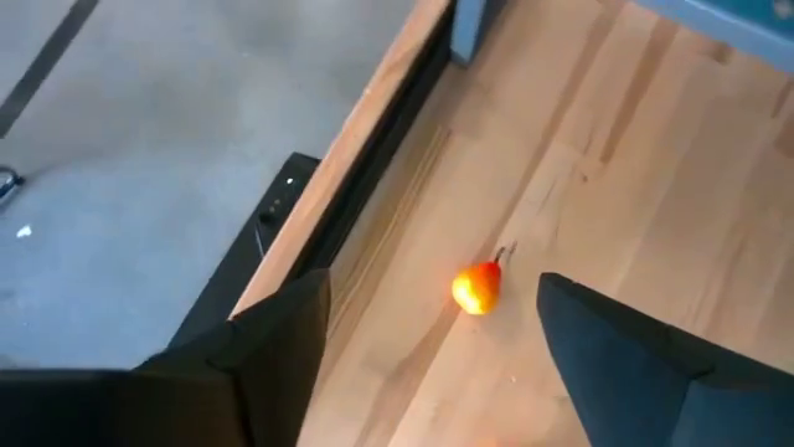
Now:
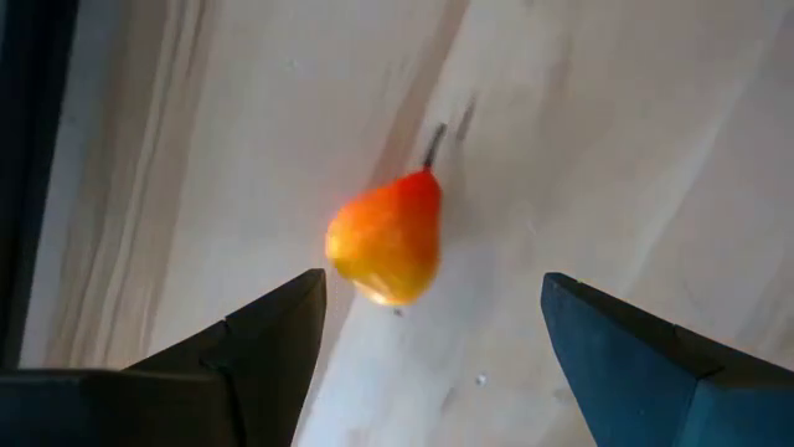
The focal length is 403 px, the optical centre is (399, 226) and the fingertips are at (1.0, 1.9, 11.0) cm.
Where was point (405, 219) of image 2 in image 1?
[486, 276]
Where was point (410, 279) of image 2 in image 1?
[485, 303]
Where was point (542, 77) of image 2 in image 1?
[548, 233]
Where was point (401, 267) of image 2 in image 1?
[482, 296]
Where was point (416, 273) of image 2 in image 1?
[488, 300]
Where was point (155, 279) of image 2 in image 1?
[370, 293]
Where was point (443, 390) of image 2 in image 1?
[493, 381]
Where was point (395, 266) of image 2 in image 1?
[479, 295]
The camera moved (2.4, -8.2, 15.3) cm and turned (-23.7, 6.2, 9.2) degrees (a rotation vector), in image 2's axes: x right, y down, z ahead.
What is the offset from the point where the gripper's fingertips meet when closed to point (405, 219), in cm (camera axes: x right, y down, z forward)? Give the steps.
In image 1: (486, 276)
Lens distortion: small
Without the rotation = (486, 276) rotated by (23.7, -6.2, -9.2) degrees = (437, 95)
Shift in y = 95 - 219 = -124 px
Pixels from centre = 95 - 226 = -131 px
Depth = (focal length * move down - pixels from centre * move ahead) / shift = (403 * (-8.2) - (-131) * 15.3) / (-124) = (-3304.6 - (-2004.3)) / (-124) = -1300.3 / (-124) = 10.5 cm
Right of the camera = (x - centre x) * depth / focal length = (405 - 399) * 10.5 / 403 = 0.2 cm
Down from the camera = (y - centre y) * depth / focal length = (219 - 226) * 10.5 / 403 = -0.2 cm
Offset = (right, down, depth) - fingertips = (0.2, -0.2, 10.5) - (1.0, 1.9, 11.0) = (-0.8, -2.1, -0.5) cm
Between the fingers? no
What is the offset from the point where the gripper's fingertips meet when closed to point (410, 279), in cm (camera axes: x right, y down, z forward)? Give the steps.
In image 1: (485, 303)
Lens distortion: small
Without the rotation = (485, 303) rotated by (23.7, -6.2, -9.2) degrees = (438, 123)
Shift in y = 123 - 279 = -156 px
Pixels from centre = 123 - 226 = -103 px
Depth = (focal length * move down - pixels from centre * move ahead) / shift = (403 * (-8.2) - (-103) * 15.3) / (-156) = (-3304.6 - (-1575.9)) / (-156) = -1728.7 / (-156) = 11.1 cm
Right of the camera = (x - centre x) * depth / focal length = (410 - 399) * 11.1 / 403 = 0.3 cm
Down from the camera = (y - centre y) * depth / focal length = (279 - 226) * 11.1 / 403 = 1.5 cm
Offset = (right, down, depth) - fingertips = (0.3, 1.5, 11.1) - (1.0, 1.9, 11.0) = (-0.7, -0.4, 0.1) cm
Between the fingers? yes
